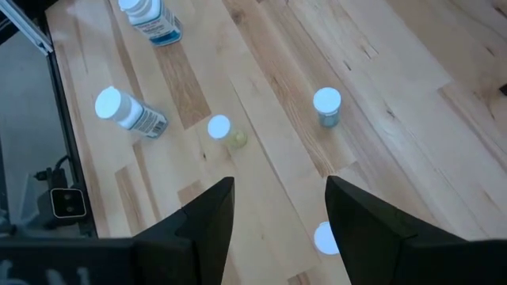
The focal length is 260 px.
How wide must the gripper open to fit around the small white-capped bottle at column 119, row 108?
4 cm
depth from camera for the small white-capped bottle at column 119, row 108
30 cm
